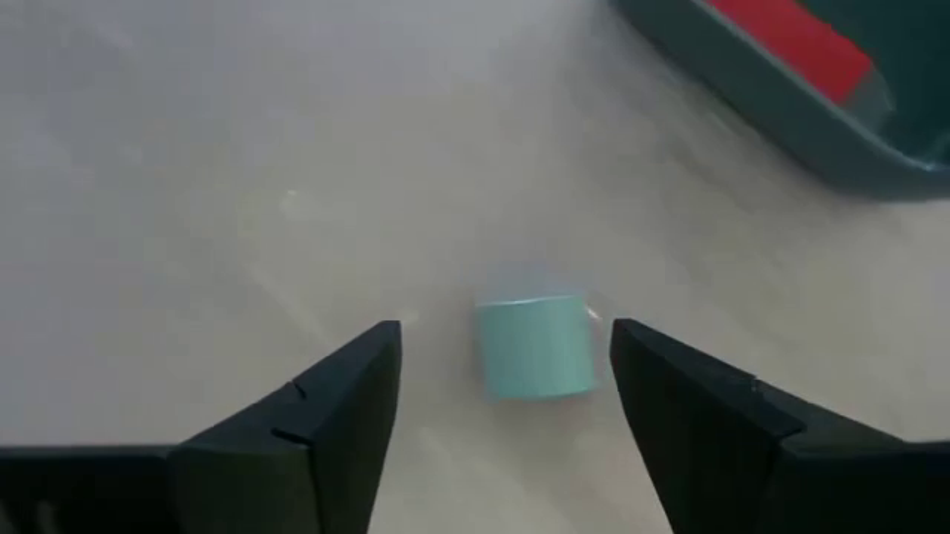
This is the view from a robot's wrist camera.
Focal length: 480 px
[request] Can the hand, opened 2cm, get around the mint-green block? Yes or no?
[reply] No.
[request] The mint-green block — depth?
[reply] Somewhere near 16cm.
